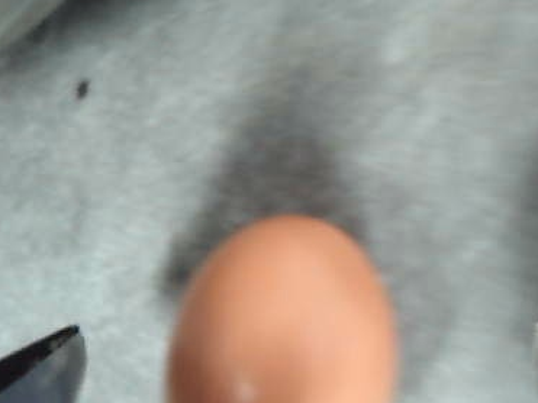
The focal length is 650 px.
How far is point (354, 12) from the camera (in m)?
0.139
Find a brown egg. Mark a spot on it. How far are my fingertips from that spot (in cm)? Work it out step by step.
Where the fingertips would meet: pixel (322, 344), depth: about 13.4 cm
Brown egg: pixel (280, 364), depth: about 11.1 cm
Ahead = object depth - fingertip depth = 11.1 - 13.4 = -2.3 cm
Right of the fingertips: about -0.7 cm
Down from the fingertips: about -0.1 cm
Total distance = sqrt(ahead^2 + right^2 + down^2) = sqrt((-2.3)^2 + (-0.7)^2 + (-0.1)^2) = 2.4 cm
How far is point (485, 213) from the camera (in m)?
0.140
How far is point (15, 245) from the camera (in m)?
0.155
